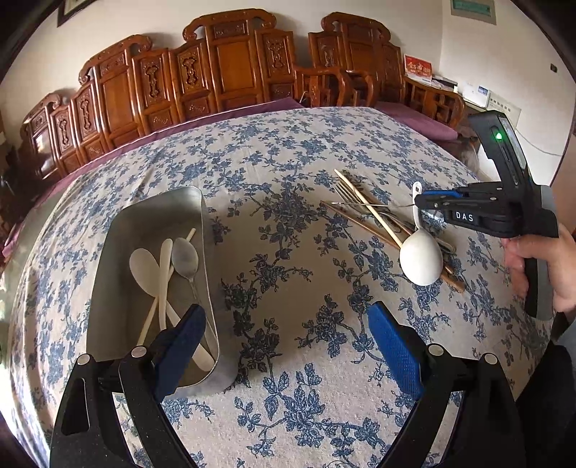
Which is nearest the camera out of the surface at x=397, y=262 and the surface at x=232, y=212? the surface at x=397, y=262
So how far away from us is the surface at x=291, y=255 in this picture? 22.9 centimetres
Estimate the distance that separates the surface at x=397, y=262 and the surface at x=376, y=338. 14.1 centimetres
The surface at x=187, y=144 — depth? 45.2 centimetres
What is the distance between the camera and the surface at x=325, y=200? 28.5 centimetres
distance from camera to the surface at x=448, y=136? 80.9 centimetres
how far away is the surface at x=376, y=338 from the camera in this shot 9.9 centimetres
Work out how far the surface at x=291, y=255 is from the surface at x=325, y=200. 10.0 centimetres
